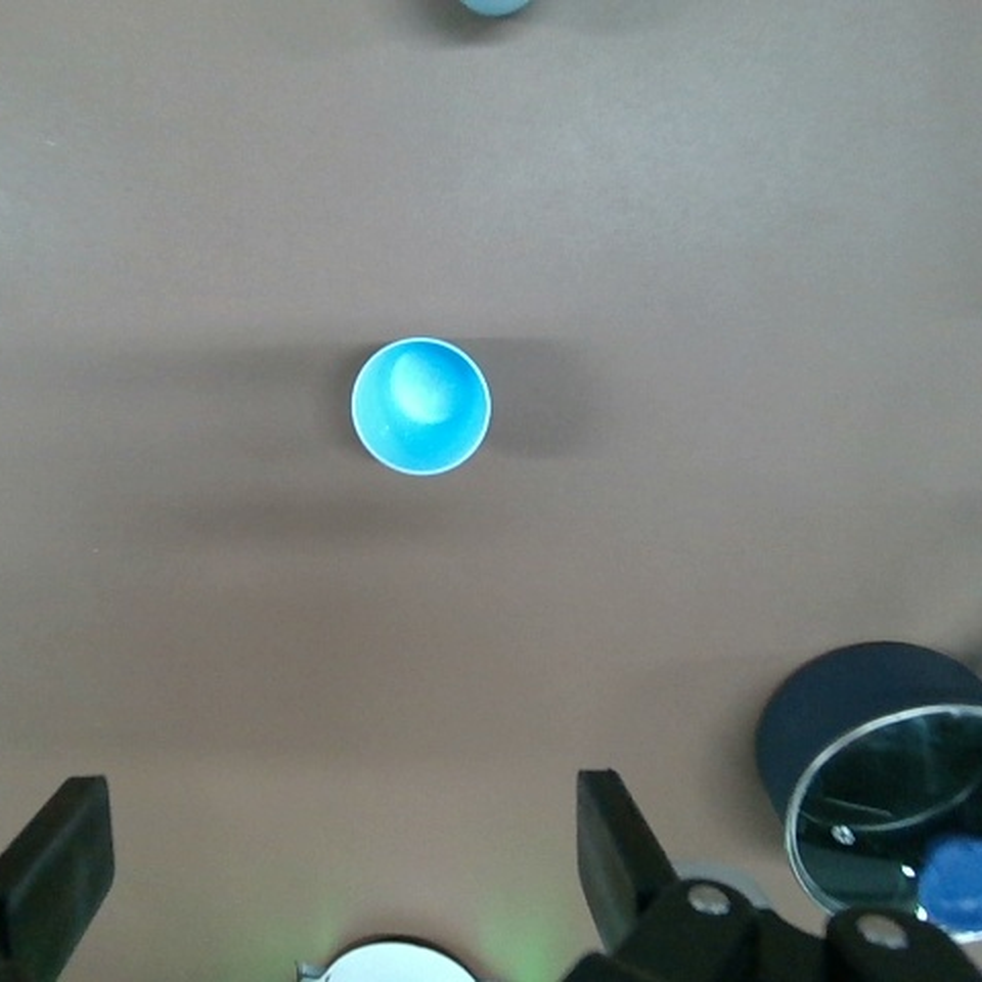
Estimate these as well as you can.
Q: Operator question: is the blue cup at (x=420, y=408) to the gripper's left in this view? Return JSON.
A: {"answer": false}
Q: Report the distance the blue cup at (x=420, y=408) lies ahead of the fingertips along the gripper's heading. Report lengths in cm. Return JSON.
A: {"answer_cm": 34.4}
